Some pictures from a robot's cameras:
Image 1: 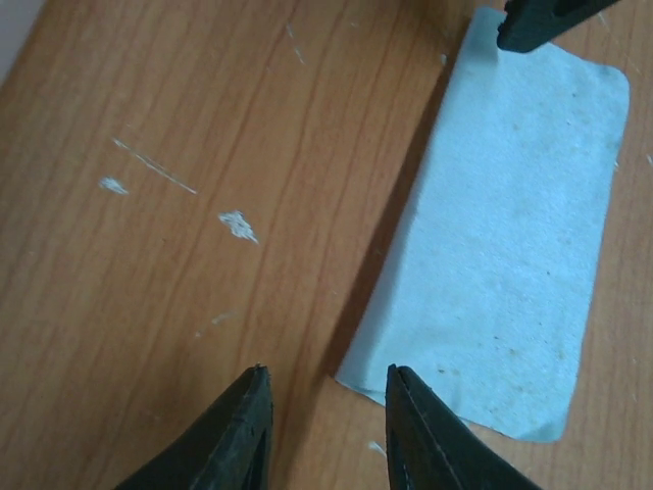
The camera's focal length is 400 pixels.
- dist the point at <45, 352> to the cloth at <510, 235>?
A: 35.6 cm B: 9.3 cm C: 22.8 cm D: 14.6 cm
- D
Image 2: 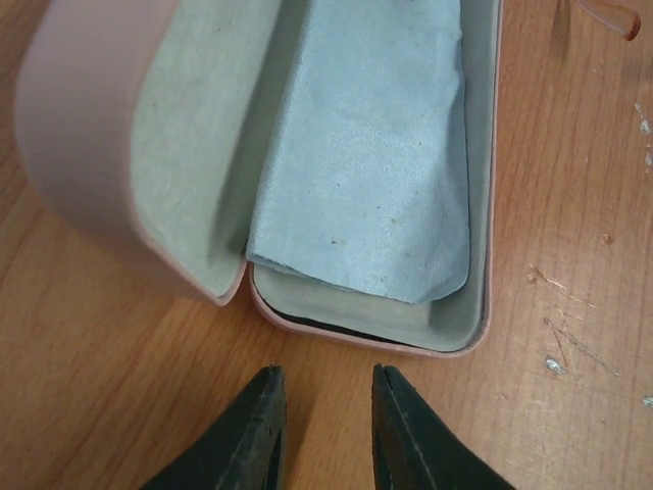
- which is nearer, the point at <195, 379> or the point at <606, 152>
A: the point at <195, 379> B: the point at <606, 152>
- A
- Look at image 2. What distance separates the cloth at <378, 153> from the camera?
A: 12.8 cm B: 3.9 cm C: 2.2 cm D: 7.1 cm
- A
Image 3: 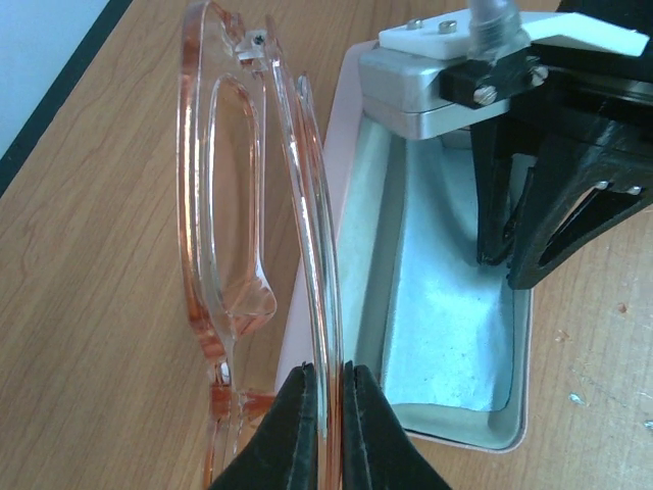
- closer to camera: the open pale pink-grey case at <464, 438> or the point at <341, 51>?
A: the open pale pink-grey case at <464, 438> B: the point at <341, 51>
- A
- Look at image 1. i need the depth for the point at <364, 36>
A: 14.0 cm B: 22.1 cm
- A
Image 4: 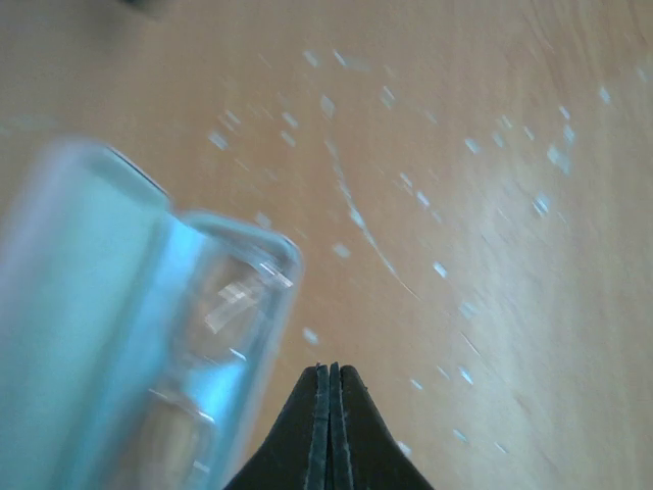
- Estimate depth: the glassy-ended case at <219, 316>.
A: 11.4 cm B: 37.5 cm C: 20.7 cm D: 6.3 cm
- C
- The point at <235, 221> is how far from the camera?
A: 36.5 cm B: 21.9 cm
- B
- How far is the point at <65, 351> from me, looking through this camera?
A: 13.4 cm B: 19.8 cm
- B
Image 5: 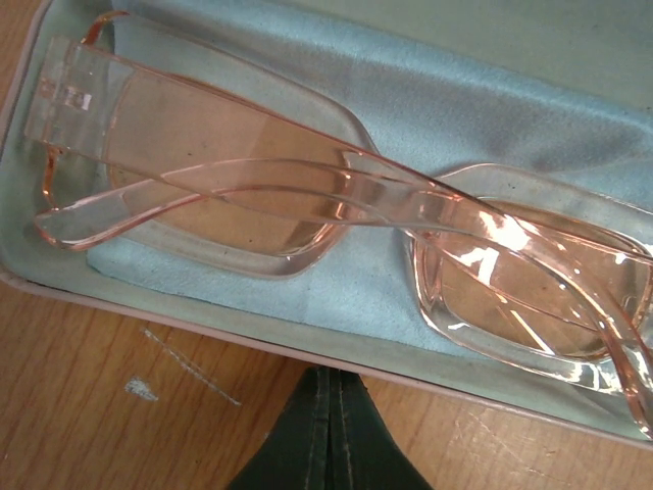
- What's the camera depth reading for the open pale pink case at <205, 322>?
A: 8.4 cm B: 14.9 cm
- A
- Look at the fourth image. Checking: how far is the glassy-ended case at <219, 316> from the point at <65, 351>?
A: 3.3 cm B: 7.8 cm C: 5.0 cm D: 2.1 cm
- B
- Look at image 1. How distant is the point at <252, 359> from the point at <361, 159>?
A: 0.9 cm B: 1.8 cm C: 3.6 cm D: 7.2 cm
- D
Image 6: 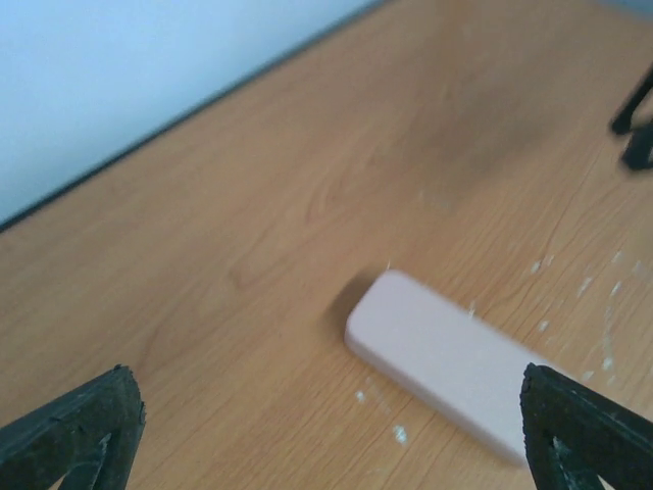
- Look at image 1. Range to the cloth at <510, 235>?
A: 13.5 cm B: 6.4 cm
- A
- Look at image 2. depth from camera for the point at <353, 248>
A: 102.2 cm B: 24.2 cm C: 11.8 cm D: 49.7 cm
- C
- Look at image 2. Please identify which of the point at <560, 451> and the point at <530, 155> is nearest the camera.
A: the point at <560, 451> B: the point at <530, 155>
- A
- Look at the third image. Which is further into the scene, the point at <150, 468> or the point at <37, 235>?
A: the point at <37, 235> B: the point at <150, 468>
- A
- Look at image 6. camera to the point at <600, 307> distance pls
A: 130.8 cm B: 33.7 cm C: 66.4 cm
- B
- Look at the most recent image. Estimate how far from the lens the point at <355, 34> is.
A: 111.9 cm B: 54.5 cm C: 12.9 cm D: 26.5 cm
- B
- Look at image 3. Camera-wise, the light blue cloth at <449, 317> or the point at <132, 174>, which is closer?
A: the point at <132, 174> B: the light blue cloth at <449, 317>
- B
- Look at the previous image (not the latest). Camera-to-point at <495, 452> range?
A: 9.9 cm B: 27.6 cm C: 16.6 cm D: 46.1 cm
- A
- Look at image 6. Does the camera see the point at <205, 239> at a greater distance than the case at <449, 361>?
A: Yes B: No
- A
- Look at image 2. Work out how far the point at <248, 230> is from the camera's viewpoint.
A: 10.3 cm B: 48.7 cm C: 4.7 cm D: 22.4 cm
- A
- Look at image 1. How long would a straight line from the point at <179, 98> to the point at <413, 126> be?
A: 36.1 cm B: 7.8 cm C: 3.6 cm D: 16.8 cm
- B
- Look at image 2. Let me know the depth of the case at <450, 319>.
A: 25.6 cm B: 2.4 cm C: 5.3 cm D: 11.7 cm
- D
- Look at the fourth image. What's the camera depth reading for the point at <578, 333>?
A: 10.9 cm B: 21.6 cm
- B
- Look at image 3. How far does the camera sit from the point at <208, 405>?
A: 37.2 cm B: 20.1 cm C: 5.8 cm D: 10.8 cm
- B
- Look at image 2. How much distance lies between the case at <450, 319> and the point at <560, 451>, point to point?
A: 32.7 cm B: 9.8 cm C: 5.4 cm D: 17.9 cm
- C
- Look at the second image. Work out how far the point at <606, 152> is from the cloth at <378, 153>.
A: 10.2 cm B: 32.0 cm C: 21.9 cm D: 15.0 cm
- A
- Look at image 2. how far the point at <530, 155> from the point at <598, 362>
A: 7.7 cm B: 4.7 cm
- A
